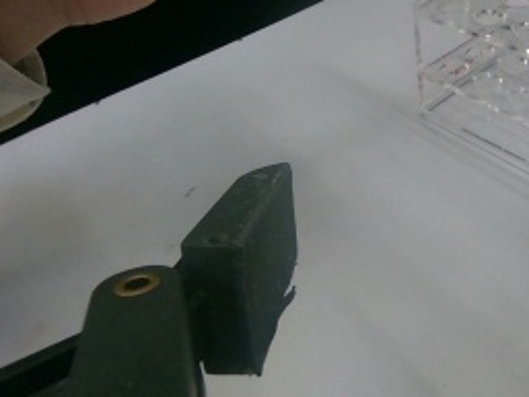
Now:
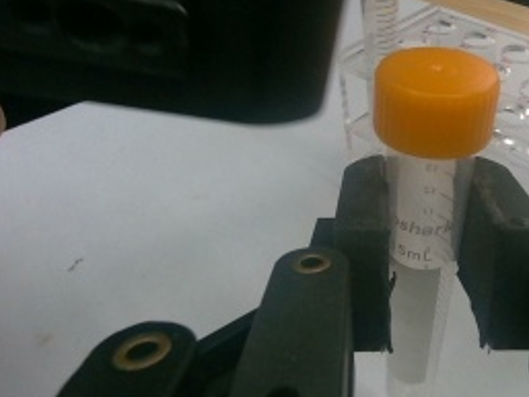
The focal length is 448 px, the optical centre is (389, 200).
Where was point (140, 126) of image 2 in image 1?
[233, 82]
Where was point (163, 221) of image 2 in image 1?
[259, 158]
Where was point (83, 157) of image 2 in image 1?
[188, 108]
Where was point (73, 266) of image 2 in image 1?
[188, 193]
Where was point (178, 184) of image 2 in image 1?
[269, 128]
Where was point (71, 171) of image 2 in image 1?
[179, 120]
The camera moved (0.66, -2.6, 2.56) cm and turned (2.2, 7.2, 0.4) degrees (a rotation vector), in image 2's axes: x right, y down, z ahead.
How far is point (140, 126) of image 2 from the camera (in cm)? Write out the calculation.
Same point in image 1: (233, 82)
Lens distortion: small
Without the rotation = (233, 82) rotated by (-2.2, -7.2, -0.4) degrees = (168, 96)
Shift in y = 96 − 126 = -30 px
Pixels from centre = 96 − 200 = -104 px
Depth = (focal length × move down − pixels from centre × move ahead) / shift = (448 × (-2.6) − (-104) × 2.56) / (-30) = (-1164.8 − (-266.24)) / (-30) = -898.56 / (-30) = 30.0 cm
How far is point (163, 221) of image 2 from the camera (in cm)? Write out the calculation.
Same point in image 1: (259, 158)
Lens distortion: small
Without the rotation = (259, 158) rotated by (-2.2, -7.2, -0.4) degrees = (196, 175)
Shift in y = 175 − 221 = -46 px
Pixels from centre = 175 − 200 = -25 px
Depth = (focal length × move down − pixels from centre × move ahead) / shift = (448 × (-2.6) − (-25) × 2.56) / (-46) = (-1164.8 − (-64)) / (-46) = -1100.8 / (-46) = 23.9 cm
